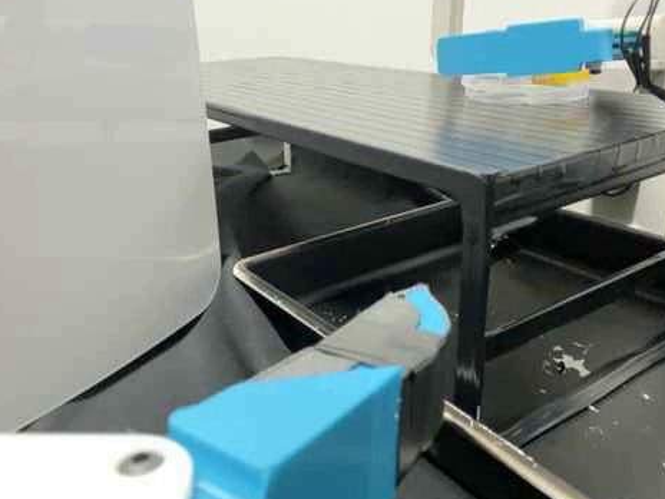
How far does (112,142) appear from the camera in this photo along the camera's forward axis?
0.357 m

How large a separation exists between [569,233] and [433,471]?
0.933 ft

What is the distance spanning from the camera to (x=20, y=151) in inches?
12.38

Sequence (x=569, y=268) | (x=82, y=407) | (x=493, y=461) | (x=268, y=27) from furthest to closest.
(x=268, y=27) > (x=569, y=268) > (x=82, y=407) > (x=493, y=461)

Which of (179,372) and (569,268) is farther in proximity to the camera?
(569,268)

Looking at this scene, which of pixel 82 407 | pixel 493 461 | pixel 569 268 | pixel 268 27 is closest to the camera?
pixel 493 461

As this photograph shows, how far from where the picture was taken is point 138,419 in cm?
35.5

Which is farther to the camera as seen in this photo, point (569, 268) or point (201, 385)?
point (569, 268)

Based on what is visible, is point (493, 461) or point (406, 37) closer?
point (493, 461)

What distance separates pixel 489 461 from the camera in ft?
0.906

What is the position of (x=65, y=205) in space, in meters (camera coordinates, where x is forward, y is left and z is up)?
(0.340, 0.141, 0.023)

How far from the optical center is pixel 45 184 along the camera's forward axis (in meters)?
0.328

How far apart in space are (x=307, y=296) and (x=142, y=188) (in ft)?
0.502

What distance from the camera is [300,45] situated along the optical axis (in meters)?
1.088

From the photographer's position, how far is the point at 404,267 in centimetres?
52.9

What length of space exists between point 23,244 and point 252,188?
406 millimetres

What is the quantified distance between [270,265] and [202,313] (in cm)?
5.7

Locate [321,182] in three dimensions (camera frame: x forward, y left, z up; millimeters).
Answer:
(756, 13, 79)

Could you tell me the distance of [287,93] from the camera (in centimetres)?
48.0

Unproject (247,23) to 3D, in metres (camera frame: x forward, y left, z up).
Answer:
(1.038, 0.138, 0.367)

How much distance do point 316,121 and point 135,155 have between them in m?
0.107

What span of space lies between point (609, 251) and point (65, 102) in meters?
0.398

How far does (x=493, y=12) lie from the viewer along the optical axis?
3.125ft
